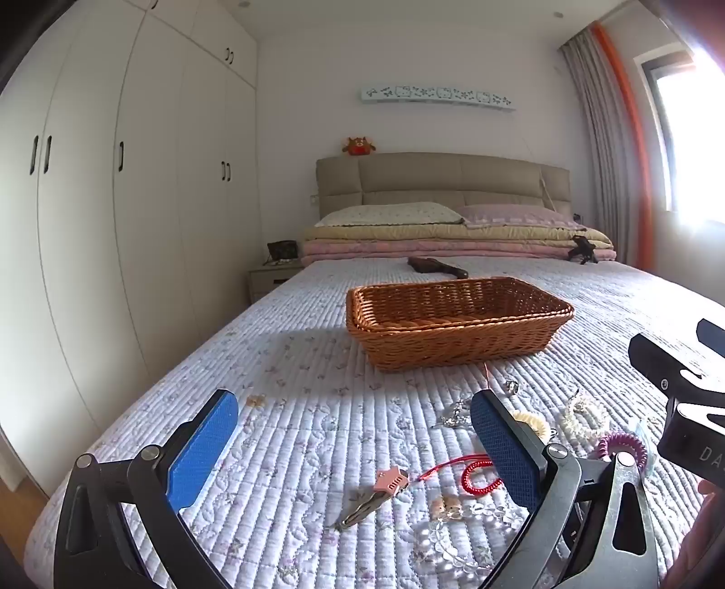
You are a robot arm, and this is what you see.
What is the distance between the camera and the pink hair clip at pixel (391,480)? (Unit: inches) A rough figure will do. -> 6
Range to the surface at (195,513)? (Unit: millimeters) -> 130
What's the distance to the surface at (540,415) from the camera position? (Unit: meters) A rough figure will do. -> 0.20
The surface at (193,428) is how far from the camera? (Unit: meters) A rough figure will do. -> 0.08
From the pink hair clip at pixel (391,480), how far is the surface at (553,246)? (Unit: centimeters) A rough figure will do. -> 144
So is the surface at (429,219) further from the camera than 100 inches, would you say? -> No
